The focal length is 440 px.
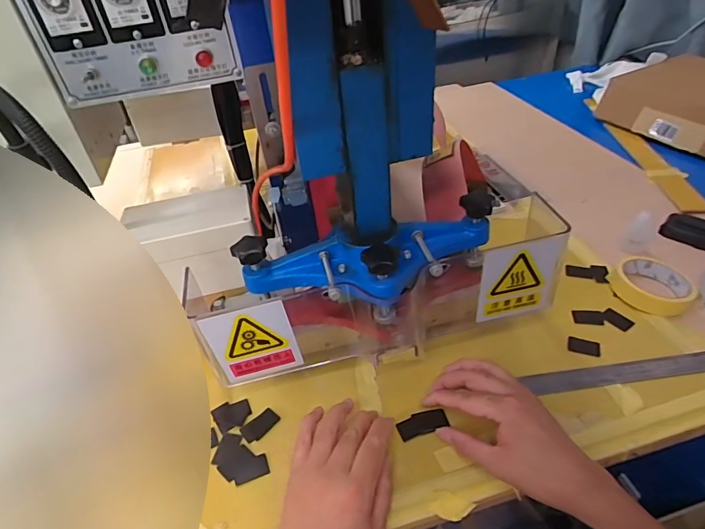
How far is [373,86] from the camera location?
34.4cm

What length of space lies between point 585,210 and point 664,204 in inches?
5.42

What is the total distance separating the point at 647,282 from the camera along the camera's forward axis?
623mm

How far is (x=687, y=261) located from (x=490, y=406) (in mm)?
453

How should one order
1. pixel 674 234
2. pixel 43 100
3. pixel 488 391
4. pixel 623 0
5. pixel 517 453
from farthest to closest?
pixel 623 0
pixel 674 234
pixel 43 100
pixel 488 391
pixel 517 453

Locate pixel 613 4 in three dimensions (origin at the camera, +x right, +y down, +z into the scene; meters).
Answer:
(0.689, -0.687, 1.163)

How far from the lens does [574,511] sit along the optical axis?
15.00 inches

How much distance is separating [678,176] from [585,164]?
19.4 centimetres

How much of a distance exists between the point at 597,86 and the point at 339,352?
0.99m

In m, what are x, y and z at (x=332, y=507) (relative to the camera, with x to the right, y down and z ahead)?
(-0.016, 0.201, 0.365)

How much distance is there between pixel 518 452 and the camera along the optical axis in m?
0.39

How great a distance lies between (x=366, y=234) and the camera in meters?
0.43

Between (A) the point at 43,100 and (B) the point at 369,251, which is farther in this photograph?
(A) the point at 43,100

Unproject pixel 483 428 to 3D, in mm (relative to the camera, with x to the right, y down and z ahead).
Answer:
(136, 171, 457)

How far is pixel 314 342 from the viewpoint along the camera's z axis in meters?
0.53

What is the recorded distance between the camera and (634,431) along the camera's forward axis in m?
0.45

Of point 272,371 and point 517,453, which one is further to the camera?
point 272,371

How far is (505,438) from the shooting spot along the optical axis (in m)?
0.40

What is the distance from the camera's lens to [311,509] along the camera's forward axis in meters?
0.37

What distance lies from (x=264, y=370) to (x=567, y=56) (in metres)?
1.44

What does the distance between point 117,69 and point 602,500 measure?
0.64 metres

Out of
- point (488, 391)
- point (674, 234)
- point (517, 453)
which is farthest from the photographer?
point (674, 234)
